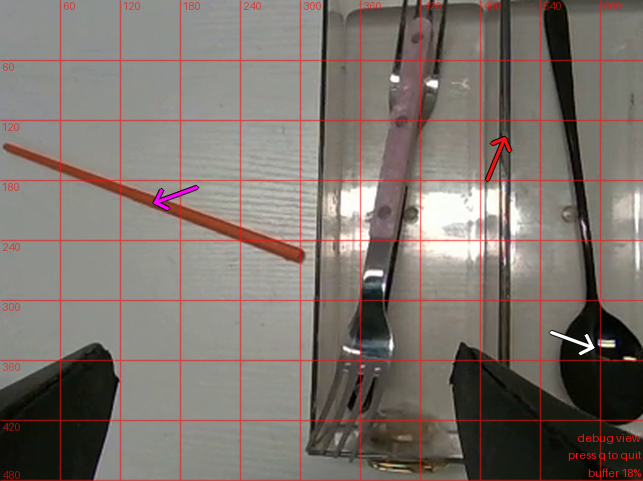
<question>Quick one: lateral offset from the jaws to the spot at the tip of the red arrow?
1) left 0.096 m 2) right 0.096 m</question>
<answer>2</answer>
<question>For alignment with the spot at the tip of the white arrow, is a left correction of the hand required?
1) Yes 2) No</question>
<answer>2</answer>
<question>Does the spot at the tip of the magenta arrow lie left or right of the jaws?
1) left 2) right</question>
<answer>1</answer>
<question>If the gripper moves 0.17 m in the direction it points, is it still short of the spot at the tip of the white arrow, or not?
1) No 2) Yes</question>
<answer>1</answer>
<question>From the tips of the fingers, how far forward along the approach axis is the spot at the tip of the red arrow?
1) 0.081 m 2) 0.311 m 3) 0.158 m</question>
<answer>3</answer>
